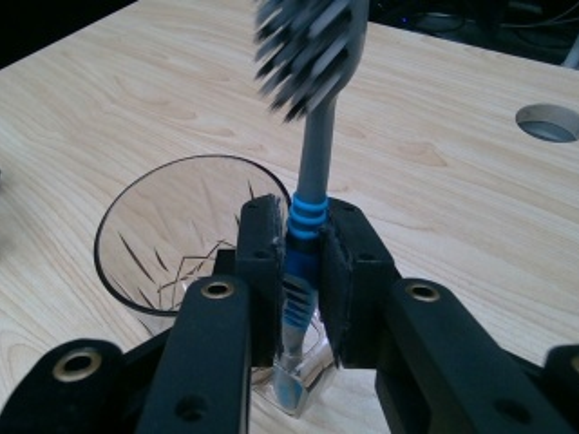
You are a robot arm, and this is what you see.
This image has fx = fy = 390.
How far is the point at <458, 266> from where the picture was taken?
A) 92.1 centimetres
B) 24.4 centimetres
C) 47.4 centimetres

B)

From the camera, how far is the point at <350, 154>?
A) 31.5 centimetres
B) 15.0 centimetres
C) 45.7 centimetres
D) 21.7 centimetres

A)

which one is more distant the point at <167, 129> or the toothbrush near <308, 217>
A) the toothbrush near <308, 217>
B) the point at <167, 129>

B)

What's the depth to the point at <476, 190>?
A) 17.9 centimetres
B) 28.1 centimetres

B)

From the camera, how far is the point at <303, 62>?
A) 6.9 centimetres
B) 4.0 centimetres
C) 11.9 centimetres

A)

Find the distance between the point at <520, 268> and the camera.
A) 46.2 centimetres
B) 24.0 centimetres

B)

